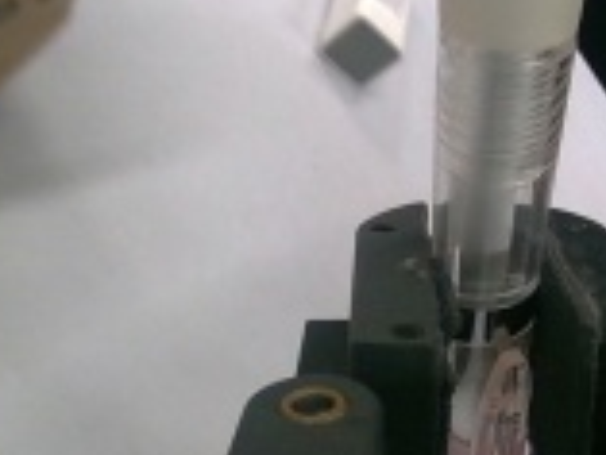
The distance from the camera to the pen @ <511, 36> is 3.0 inches.
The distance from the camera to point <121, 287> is 6.4 inches.
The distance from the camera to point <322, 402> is 2.9 inches.
